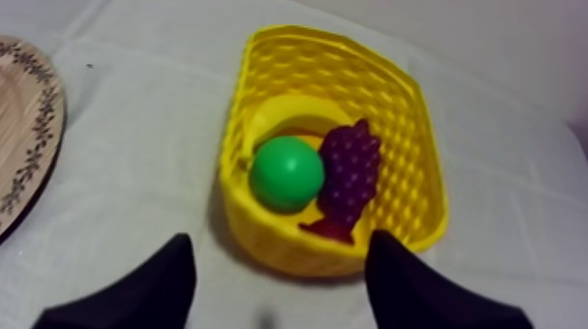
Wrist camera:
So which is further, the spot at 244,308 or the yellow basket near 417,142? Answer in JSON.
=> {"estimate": "yellow basket near 417,142"}
